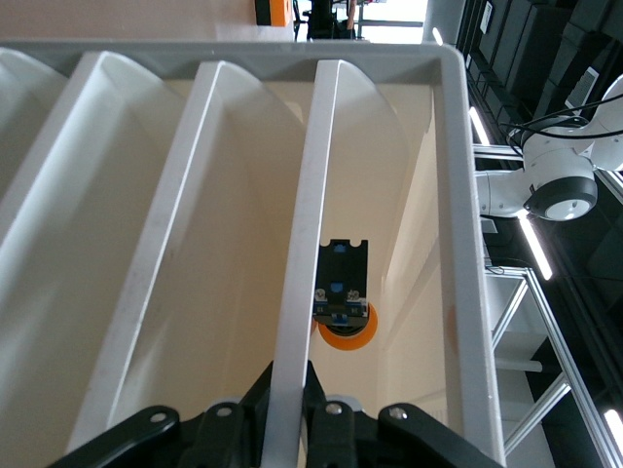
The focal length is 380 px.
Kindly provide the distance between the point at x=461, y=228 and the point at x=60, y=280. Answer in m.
0.192 m
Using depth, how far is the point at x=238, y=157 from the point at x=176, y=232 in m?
0.080 m
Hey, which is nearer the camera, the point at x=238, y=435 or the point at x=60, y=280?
the point at x=238, y=435
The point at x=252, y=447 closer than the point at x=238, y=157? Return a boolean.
true
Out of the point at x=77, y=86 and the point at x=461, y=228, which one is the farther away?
the point at x=77, y=86
